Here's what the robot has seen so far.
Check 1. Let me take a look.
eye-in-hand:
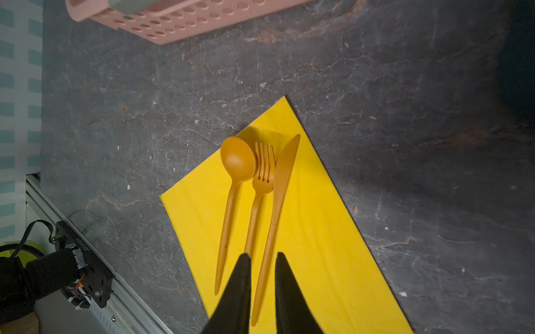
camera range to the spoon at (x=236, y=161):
7 inches
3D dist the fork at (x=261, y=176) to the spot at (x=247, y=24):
5 inches
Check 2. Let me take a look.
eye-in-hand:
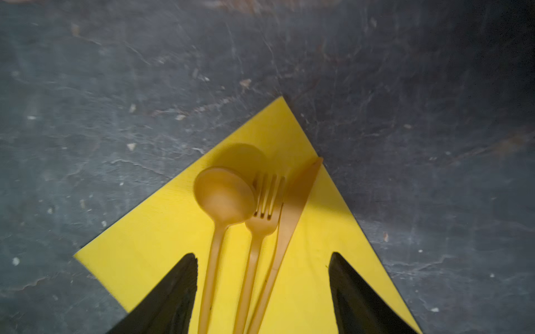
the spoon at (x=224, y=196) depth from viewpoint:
4 inches
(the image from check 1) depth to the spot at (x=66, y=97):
14 inches
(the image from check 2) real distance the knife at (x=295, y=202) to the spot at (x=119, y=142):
5 inches
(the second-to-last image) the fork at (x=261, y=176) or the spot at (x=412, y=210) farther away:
the fork at (x=261, y=176)
